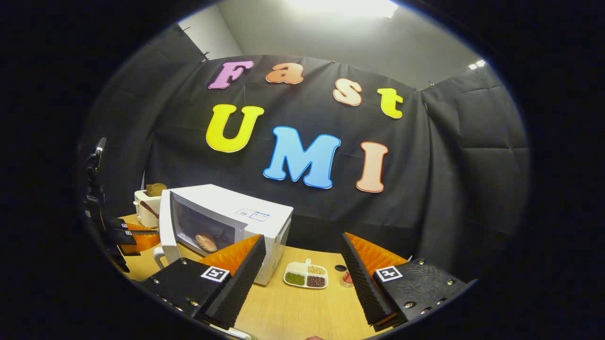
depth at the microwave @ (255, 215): 404 mm
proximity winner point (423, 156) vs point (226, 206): Point (226, 206)
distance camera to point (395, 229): 681 mm
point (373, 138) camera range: 731 mm
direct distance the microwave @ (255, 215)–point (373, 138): 699 mm
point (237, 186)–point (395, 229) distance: 905 mm
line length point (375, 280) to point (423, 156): 916 mm
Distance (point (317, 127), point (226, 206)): 593 mm
